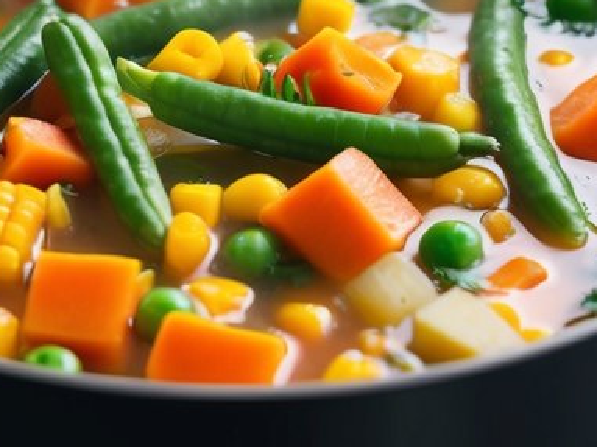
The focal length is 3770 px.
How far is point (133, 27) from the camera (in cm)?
88.3
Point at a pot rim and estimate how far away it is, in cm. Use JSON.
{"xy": [312, 385], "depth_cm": 69.5}
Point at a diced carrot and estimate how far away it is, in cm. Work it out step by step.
Location: (342, 215)
Endpoints: (261, 221), (418, 211)
Span in pixels = sqrt((418 - 261)**2 + (221 - 211)**2) = 157 px
Real span ~ 3.4 cm
Distance = focal length * real span / span in pixels = 3770 * 3.4 / 157 = 81.6 cm
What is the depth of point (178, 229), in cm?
80.9
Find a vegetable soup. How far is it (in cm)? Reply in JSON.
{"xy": [237, 120], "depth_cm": 83.4}
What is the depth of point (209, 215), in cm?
82.0
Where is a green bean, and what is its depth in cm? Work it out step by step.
Location: (296, 126)
Endpoints: (122, 84), (493, 153)
Span in pixels = sqrt((493 - 122)**2 + (153 - 84)**2) = 377 px
Real span ~ 8.3 cm
Distance = focal length * real span / span in pixels = 3770 * 8.3 / 377 = 83.0 cm
